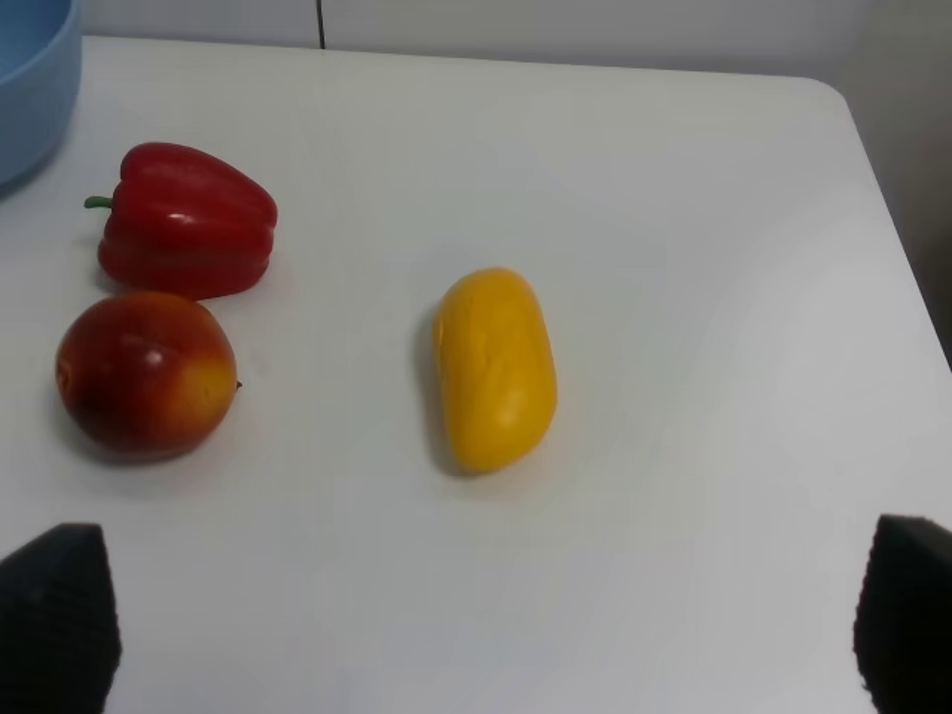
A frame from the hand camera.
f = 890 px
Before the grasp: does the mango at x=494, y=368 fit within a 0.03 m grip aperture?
no

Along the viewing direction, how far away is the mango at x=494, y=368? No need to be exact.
~0.43 m

